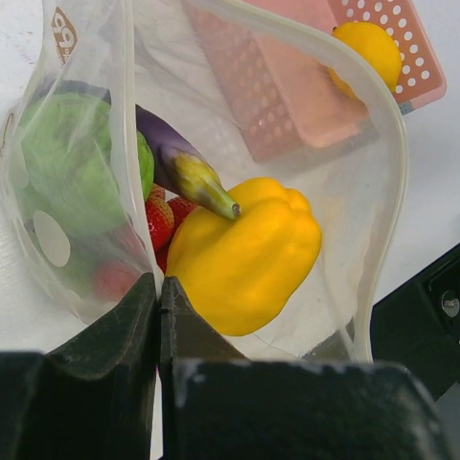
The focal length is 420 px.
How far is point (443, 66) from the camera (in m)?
0.56
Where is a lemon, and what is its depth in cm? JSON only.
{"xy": [362, 35], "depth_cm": 41.9}
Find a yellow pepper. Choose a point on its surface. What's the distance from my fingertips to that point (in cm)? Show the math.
Where the fingertips would meet: pixel (161, 282), depth ≈ 14.9 cm
Yellow pepper: pixel (241, 261), depth ≈ 21.0 cm
Ahead = object depth - fingertip depth = 21.0 - 14.9 = 6.1 cm
Right of the fingertips ≈ 3.9 cm
Down from the fingertips ≈ -0.4 cm
Distance = sqrt(ahead^2 + right^2 + down^2) = sqrt(6.1^2 + 3.9^2 + (-0.4)^2) = 7.3 cm
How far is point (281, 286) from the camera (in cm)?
21.9
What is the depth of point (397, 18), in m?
0.43
